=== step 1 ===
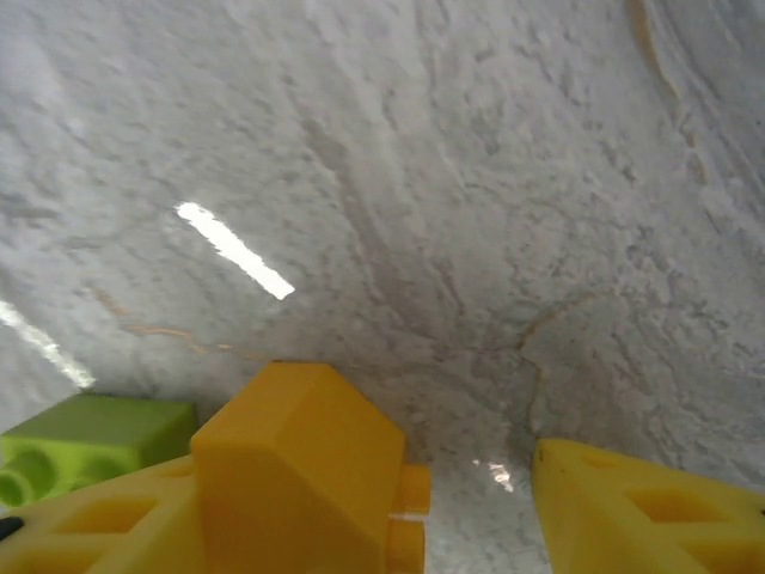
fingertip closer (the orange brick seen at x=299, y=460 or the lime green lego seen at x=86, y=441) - The orange brick.
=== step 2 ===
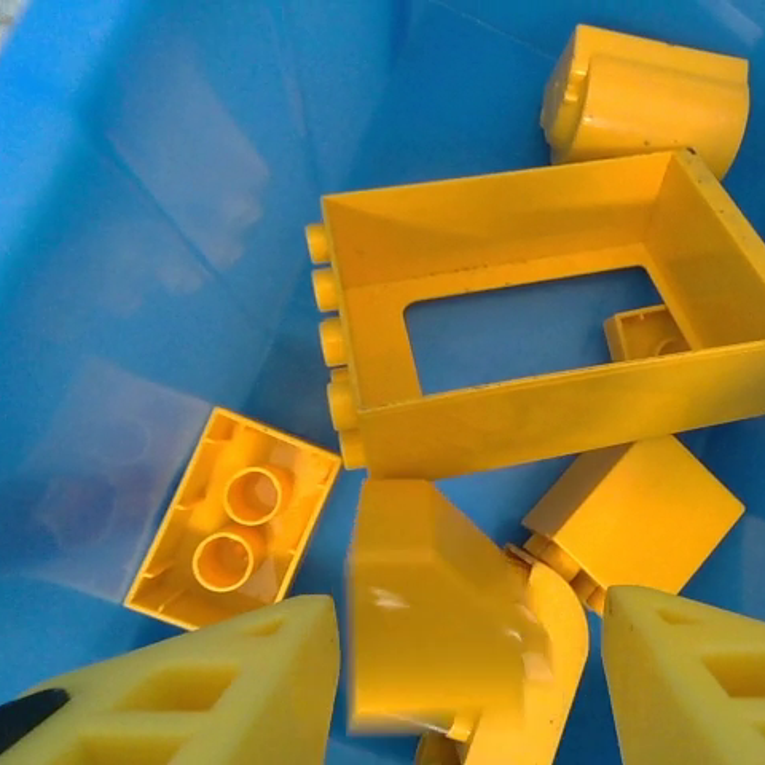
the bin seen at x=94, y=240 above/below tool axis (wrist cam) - 5.6 centimetres up.
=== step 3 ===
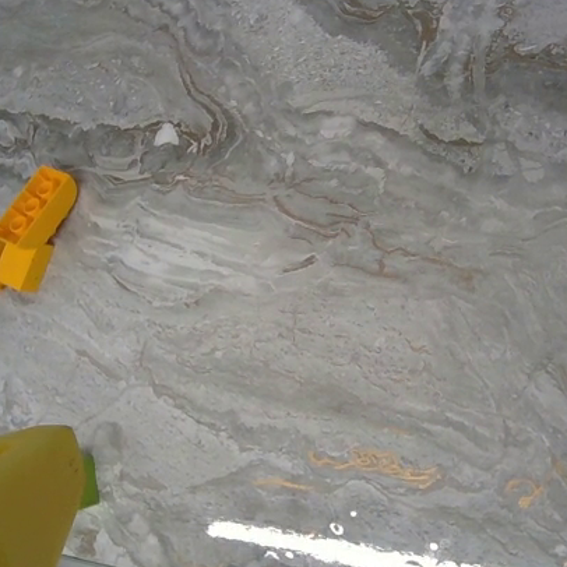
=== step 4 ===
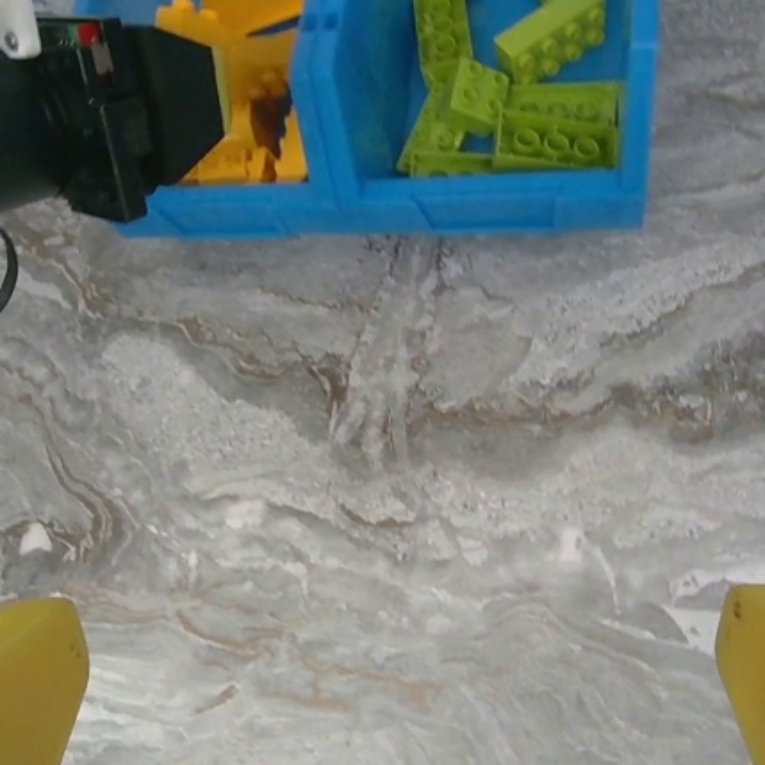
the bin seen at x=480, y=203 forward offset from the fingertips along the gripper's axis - 28.1 centimetres.
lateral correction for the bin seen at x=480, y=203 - Right.
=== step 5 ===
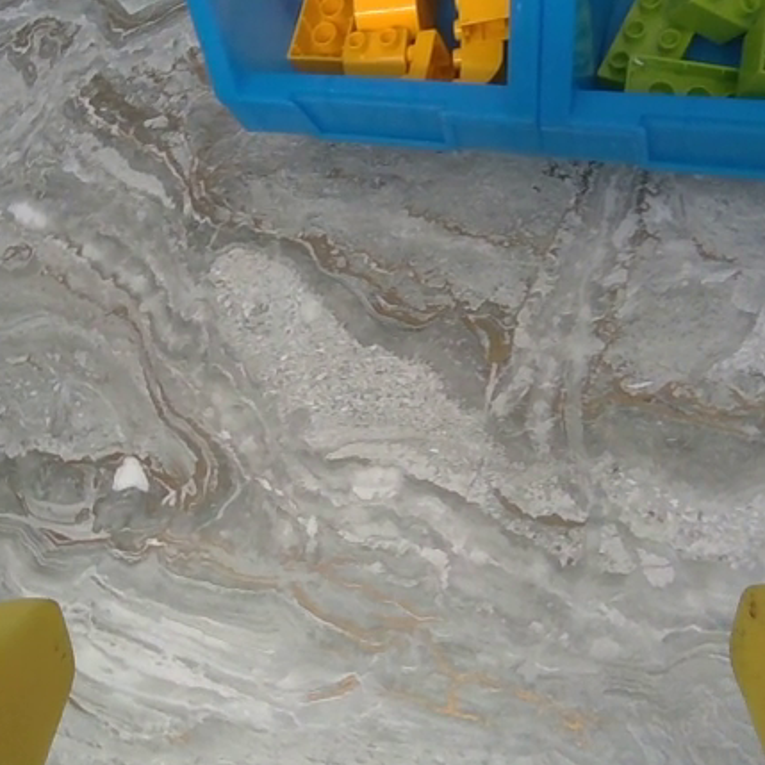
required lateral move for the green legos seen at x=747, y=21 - Right.
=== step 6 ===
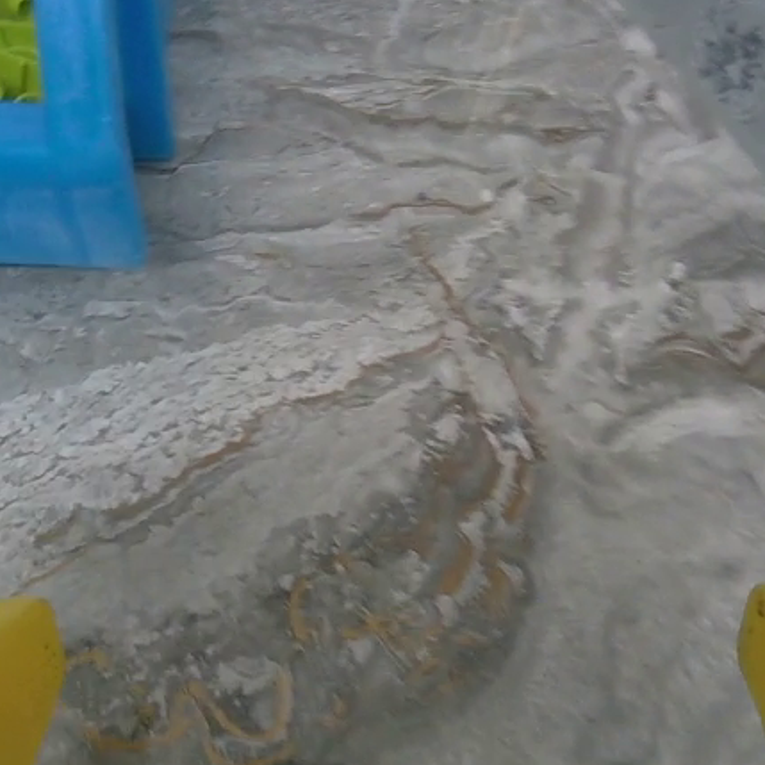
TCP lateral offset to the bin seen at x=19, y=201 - 7.4 centimetres to the left.
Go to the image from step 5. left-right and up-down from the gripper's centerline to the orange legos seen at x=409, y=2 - 0.8 centimetres to the right / 8.6 centimetres up.
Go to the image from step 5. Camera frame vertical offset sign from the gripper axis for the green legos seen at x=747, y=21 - Up.
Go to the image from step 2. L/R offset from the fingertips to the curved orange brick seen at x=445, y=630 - 0.4 centimetres to the left.
